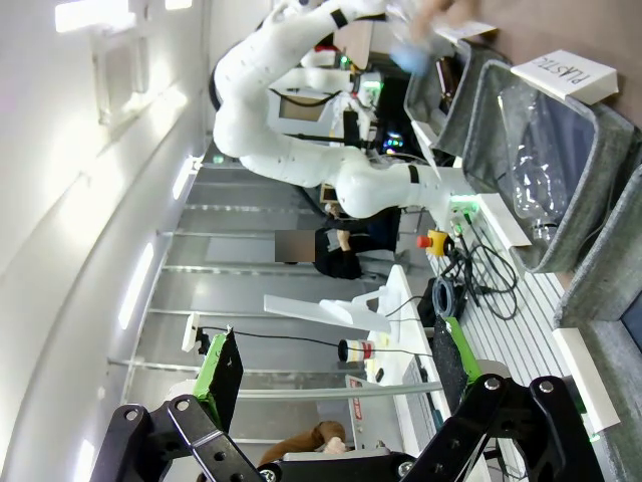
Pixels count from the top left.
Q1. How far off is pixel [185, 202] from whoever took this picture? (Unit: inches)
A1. 165.4in

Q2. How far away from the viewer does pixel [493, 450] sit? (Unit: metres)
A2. 0.747m

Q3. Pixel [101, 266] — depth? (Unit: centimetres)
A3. 238.1cm

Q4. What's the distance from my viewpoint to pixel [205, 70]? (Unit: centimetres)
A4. 468.8cm

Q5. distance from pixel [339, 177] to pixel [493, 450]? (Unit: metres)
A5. 0.797m

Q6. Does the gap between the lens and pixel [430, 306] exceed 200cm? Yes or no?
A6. no

